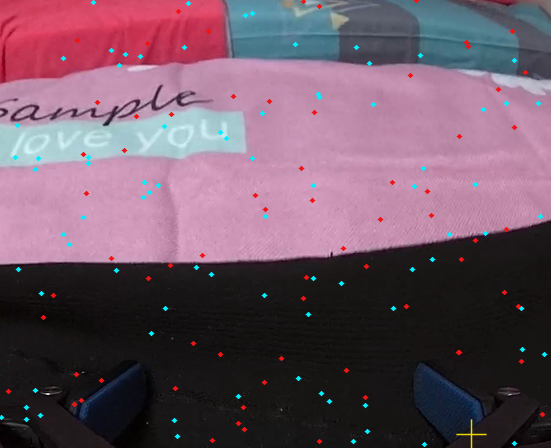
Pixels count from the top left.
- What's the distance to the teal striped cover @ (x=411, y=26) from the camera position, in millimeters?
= 768
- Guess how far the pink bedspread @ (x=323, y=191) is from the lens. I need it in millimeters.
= 240
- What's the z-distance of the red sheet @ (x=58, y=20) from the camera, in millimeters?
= 709
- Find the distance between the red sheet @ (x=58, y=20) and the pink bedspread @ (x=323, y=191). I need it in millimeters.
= 751
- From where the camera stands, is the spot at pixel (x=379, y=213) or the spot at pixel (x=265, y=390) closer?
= spot at pixel (x=265, y=390)
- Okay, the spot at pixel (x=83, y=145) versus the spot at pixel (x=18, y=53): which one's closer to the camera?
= spot at pixel (x=83, y=145)
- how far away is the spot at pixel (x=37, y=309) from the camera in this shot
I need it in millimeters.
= 139
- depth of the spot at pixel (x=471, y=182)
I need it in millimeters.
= 250
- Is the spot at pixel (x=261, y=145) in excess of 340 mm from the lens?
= no
